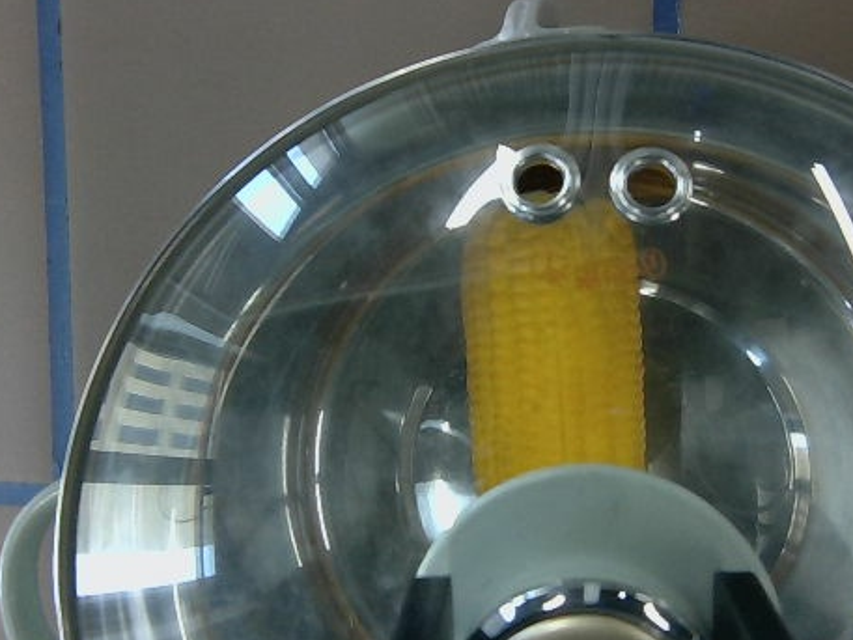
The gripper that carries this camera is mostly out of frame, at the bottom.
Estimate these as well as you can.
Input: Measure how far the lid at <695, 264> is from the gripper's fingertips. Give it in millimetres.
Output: ~112 mm
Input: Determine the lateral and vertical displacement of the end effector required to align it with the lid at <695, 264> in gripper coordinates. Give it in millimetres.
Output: right by 38 mm, then up by 62 mm
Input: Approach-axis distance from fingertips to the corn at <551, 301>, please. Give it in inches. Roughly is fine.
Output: ~3 in
